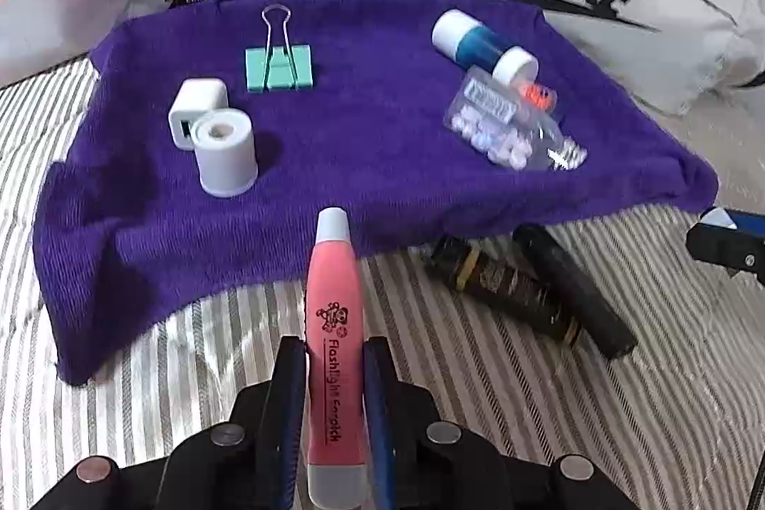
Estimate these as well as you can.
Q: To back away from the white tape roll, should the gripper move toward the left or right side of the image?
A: right
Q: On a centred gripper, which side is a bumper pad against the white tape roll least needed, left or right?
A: right
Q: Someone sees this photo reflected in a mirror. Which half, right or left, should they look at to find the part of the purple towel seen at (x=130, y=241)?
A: right
